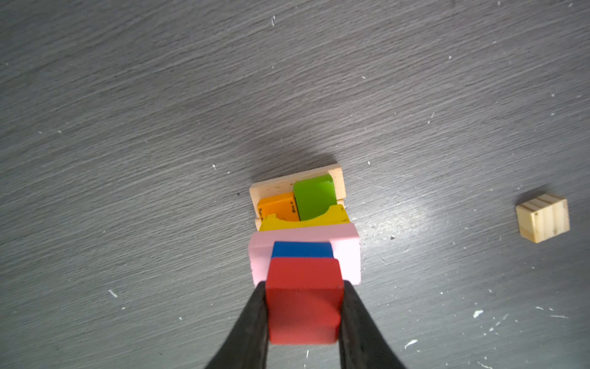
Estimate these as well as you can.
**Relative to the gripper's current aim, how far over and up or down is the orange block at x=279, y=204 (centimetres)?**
Left 1.4 cm and up 0.4 cm.

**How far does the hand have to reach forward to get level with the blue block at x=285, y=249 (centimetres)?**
1.4 cm.

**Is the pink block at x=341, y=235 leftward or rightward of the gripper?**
Right.

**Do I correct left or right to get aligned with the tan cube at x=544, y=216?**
Right.

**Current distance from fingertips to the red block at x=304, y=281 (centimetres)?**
2.1 cm.

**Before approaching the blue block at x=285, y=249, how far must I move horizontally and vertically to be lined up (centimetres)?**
Left 0.6 cm and up 1.3 cm.

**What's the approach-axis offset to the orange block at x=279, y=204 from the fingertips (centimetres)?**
6.5 cm.

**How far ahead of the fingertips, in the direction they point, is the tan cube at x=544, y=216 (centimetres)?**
7.6 cm.

